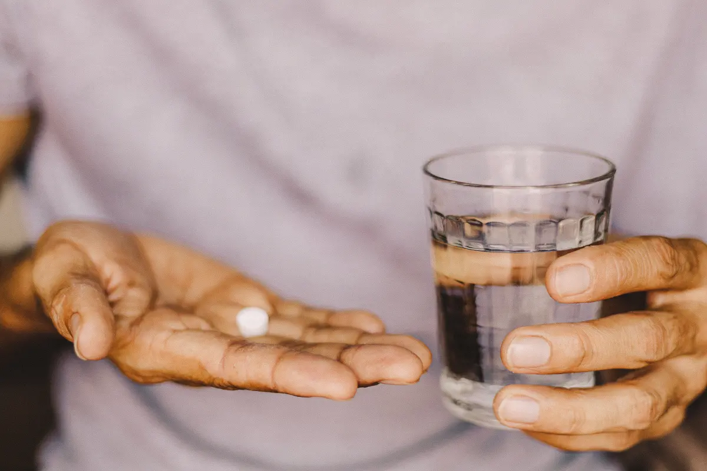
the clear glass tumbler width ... 0.062 metres
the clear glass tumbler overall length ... 0.098 metres
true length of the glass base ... 0.056 metres
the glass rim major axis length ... 0.070 metres
